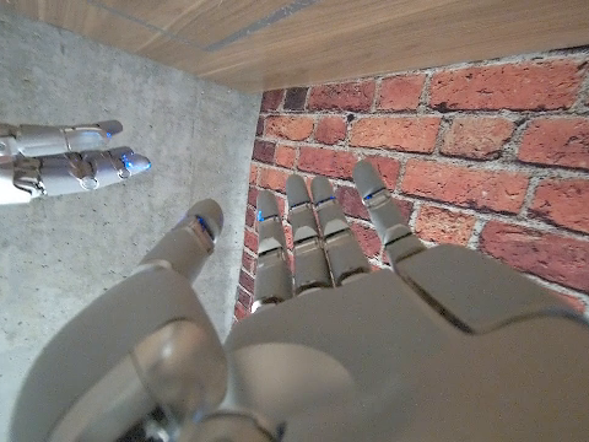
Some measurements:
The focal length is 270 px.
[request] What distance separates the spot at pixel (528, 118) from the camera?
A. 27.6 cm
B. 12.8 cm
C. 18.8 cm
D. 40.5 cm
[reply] D
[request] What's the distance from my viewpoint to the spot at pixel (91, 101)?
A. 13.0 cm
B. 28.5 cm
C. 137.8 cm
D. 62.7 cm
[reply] D
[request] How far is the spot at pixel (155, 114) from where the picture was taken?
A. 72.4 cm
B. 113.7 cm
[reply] A
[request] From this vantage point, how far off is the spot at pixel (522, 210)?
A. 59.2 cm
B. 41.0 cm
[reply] B
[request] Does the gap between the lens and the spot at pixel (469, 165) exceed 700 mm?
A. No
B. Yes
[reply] A
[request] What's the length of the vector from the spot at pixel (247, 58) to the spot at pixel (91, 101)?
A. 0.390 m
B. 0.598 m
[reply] A
